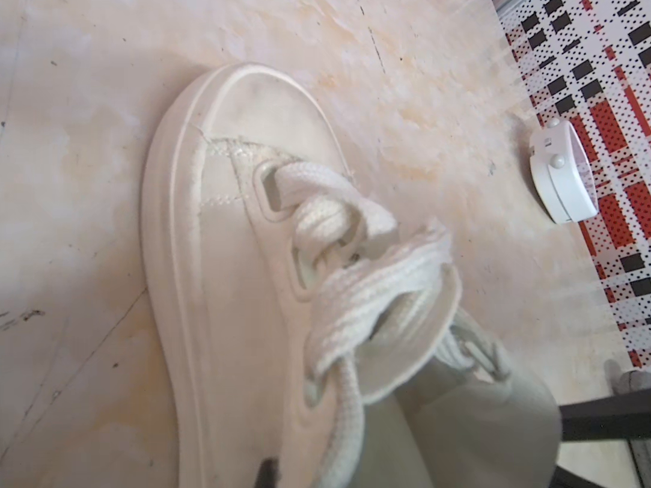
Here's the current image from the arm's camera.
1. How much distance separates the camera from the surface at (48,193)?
5 in, roughly.
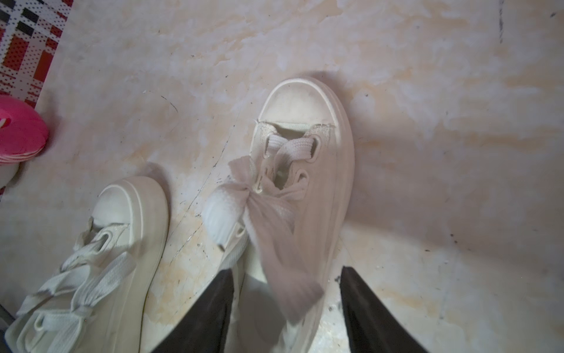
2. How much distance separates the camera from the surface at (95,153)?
13 in, roughly.
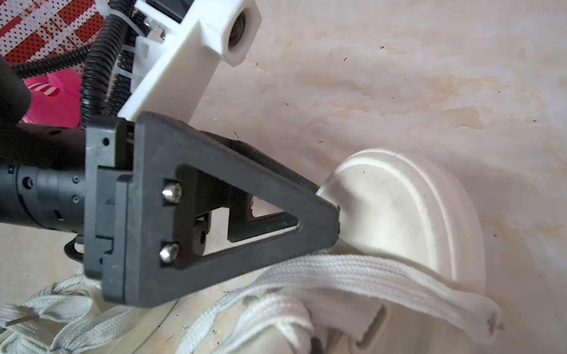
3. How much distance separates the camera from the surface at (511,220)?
9 in, roughly.
